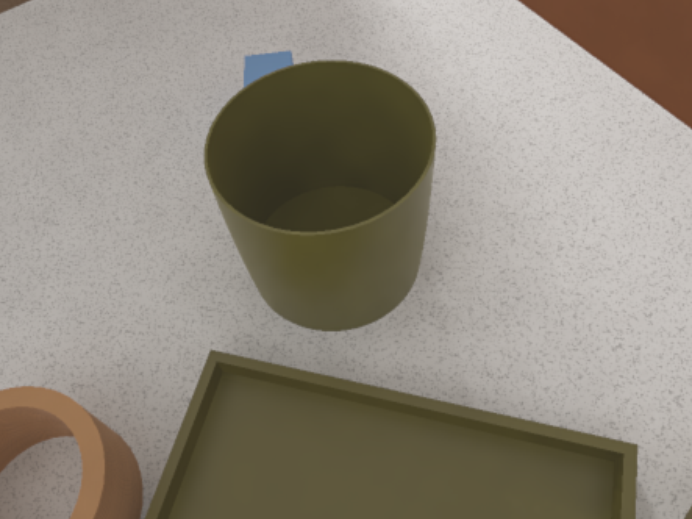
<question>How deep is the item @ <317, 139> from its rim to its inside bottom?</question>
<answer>93 mm</answer>
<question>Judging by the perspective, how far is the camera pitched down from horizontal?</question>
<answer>57°</answer>
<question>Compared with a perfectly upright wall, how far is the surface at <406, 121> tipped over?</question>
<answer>1°</answer>
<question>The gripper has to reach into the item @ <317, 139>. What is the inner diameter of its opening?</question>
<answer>105 mm</answer>
